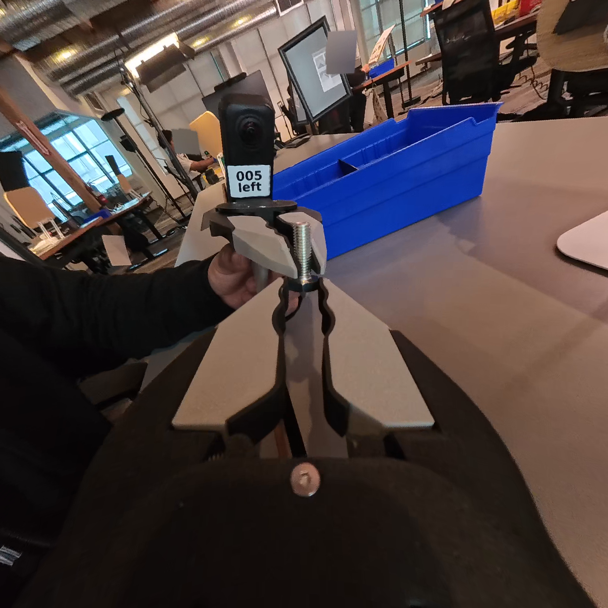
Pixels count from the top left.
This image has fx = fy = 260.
farther of the bolt @ <304, 250> and the grey table @ <460, 312>:
the grey table
farthest of the point at <67, 252> and the point at <74, 136>:
the point at <74, 136>
sensor-to-point at <468, 212> distance:
33.1 centimetres
camera-to-point at <418, 10> distance:
497.1 centimetres
nearer of the point at <298, 406> and the point at <518, 26>:
the point at <298, 406>
